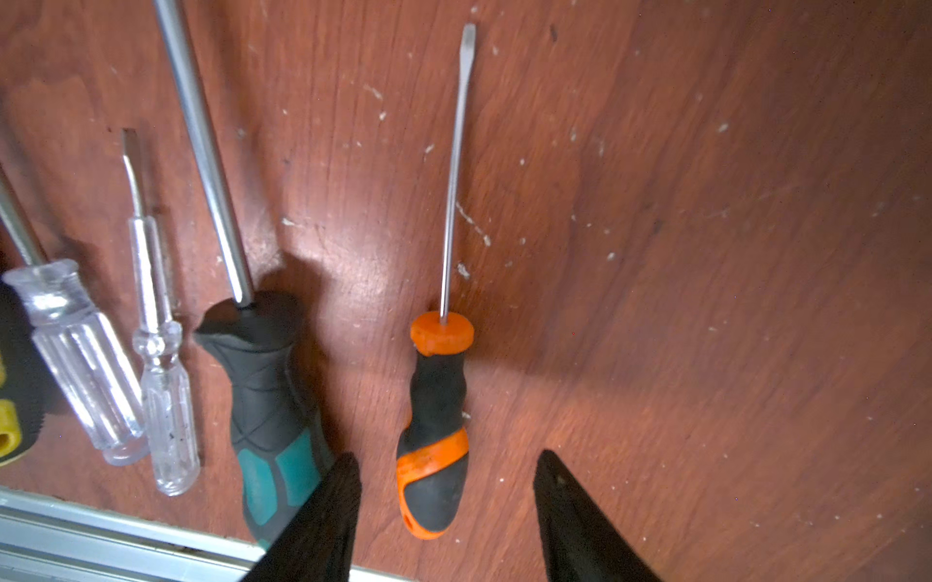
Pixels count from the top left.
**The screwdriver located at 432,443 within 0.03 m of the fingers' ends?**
Yes

